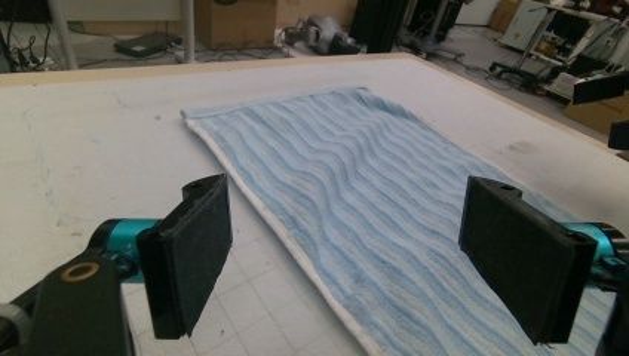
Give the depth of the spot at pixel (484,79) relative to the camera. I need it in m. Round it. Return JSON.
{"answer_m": 3.1}
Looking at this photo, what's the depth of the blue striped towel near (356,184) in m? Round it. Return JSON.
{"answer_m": 0.3}
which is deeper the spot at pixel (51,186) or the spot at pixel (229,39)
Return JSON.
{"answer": "spot at pixel (229,39)"}
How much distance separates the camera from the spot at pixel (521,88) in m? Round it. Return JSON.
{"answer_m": 3.1}
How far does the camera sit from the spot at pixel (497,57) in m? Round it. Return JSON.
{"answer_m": 3.6}
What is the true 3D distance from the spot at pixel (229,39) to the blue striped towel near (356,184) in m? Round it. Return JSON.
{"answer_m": 2.3}
